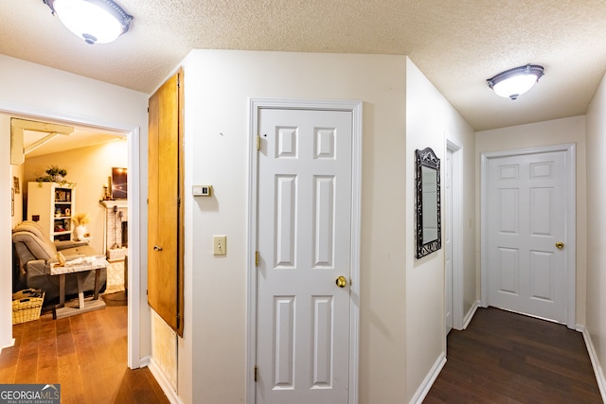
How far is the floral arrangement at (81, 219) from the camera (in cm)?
522.7
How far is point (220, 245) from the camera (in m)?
1.562
